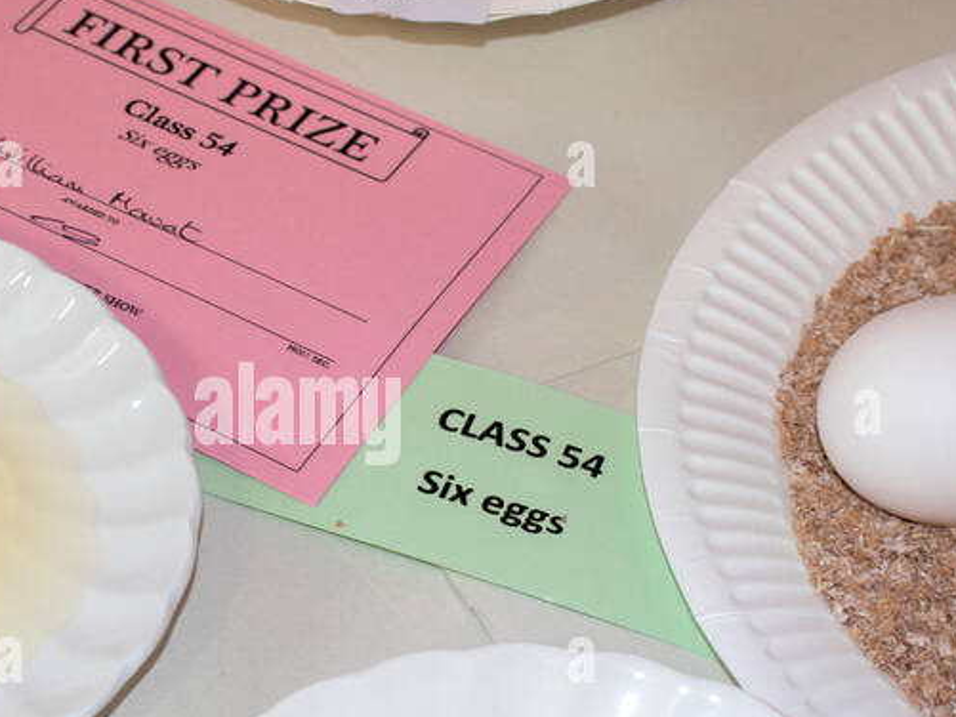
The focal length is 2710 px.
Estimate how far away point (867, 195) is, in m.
0.534
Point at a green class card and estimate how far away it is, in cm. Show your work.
Pixel: (504, 496)
Endpoints: (197, 441), (659, 546)
Size in the image = sqrt((659 - 197)^2 + (546 - 441)^2) = 474 px
True size: about 8.7 cm
Depth = focal length * true size / size in the image = 2710 * 8.7 / 474 = 49.7 cm
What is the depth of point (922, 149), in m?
0.543
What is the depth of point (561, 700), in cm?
43.8
